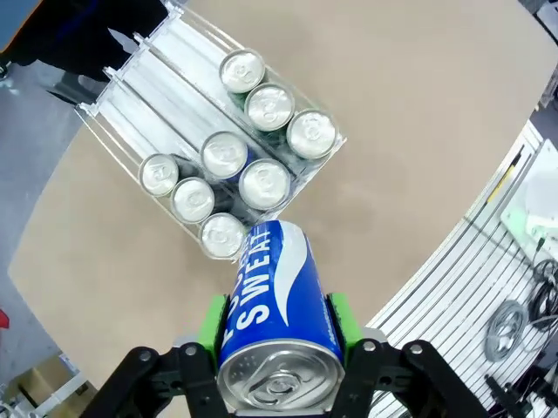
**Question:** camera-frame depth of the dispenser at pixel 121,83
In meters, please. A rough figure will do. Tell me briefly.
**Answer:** About 0.46 metres.

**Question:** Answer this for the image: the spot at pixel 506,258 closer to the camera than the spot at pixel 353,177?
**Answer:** No.

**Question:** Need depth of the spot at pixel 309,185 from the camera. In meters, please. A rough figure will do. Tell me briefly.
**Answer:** Its depth is about 0.46 metres.

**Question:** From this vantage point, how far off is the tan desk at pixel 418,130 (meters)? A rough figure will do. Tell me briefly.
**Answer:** Its depth is about 0.44 metres.

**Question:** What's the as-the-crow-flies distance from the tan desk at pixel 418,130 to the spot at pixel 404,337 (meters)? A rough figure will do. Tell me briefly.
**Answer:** My estimate is 0.42 metres.

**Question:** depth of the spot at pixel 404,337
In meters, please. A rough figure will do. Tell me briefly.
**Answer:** Close to 0.59 metres.

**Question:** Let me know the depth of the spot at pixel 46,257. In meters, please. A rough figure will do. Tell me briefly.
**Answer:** 0.50 metres.

